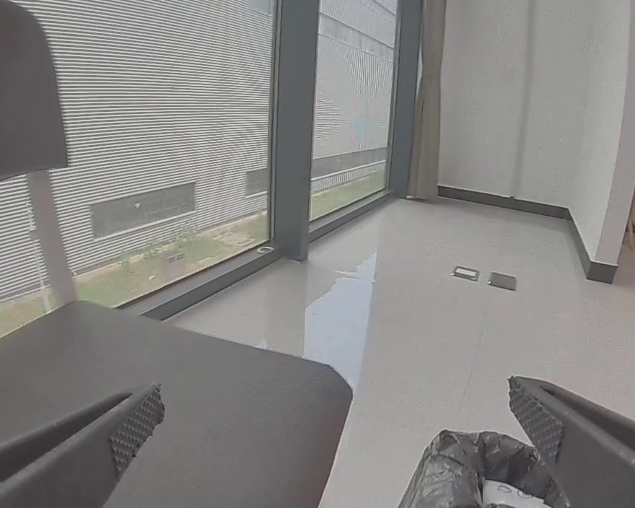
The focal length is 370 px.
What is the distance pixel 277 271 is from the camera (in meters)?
1.545

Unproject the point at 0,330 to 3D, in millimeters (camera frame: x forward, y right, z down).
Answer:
(752, -776, 211)

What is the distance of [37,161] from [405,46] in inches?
105.60

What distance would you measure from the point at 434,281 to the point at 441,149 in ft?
5.522

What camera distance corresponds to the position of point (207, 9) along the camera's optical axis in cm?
106.1

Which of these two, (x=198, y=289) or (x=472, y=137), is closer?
(x=198, y=289)

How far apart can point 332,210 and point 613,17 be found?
191.2 centimetres

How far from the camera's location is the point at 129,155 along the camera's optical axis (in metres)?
0.986

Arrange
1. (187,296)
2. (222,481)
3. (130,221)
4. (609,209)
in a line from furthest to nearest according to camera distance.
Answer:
(609,209) > (187,296) > (130,221) > (222,481)

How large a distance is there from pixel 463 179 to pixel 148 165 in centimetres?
247.7

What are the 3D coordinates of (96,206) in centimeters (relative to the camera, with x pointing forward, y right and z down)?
(93.5, -61.0, -11.7)

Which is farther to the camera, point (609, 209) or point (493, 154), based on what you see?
point (493, 154)

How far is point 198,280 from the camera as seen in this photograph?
1.276 metres

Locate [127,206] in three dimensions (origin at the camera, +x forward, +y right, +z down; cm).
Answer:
(102.2, -55.9, -13.0)

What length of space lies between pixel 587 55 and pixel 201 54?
2.614 meters

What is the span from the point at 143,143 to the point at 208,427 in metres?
0.971

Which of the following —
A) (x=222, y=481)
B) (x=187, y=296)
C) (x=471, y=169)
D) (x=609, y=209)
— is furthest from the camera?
(x=471, y=169)

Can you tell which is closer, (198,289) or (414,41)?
(198,289)

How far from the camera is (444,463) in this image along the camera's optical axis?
0.469 m

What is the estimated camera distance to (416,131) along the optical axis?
264.9cm

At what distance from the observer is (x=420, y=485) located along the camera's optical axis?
17.77 inches

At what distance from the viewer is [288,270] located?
1.552 meters

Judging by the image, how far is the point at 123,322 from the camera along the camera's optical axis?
1.302 ft
